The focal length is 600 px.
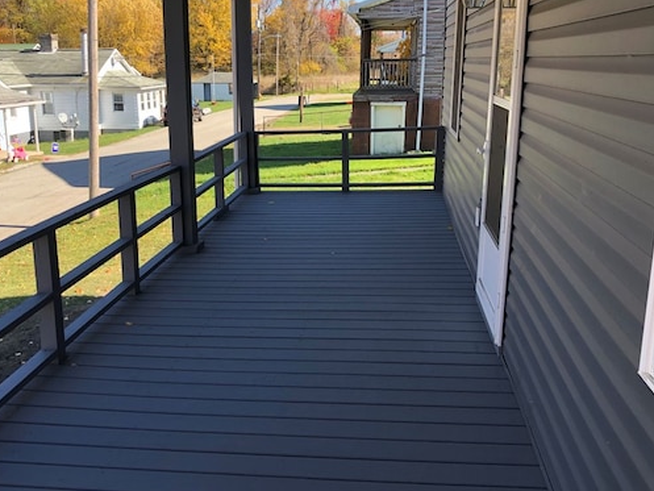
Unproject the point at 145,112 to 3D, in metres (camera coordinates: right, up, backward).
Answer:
(-8.57, 6.27, -27.86)

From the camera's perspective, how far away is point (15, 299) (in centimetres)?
783

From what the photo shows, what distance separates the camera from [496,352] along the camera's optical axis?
3.15m

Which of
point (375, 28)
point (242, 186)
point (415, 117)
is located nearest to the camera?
point (242, 186)

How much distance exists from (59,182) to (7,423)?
50.6ft

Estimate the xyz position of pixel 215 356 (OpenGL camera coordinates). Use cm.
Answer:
(-58, -57, -311)

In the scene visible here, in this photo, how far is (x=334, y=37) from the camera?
46961 mm

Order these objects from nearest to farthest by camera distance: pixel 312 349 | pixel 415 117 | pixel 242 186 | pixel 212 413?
pixel 212 413 → pixel 312 349 → pixel 242 186 → pixel 415 117

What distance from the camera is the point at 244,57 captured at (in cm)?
693

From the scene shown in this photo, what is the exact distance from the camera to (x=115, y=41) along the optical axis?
103 feet

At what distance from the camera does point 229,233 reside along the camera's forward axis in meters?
5.49

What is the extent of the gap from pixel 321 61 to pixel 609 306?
46.8m

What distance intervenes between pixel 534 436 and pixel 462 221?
2787 millimetres

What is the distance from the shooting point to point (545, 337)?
7.55 feet

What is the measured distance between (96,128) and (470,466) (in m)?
11.8

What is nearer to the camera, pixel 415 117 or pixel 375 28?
pixel 415 117

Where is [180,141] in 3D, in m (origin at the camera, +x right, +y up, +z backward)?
(-1.16, 0.83, -4.73)

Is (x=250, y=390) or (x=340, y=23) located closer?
(x=250, y=390)

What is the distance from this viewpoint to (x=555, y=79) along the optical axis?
223 cm

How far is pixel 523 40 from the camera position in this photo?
2709mm

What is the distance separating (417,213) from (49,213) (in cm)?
959

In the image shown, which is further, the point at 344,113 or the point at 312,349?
the point at 344,113

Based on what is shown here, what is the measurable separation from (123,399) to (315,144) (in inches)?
692
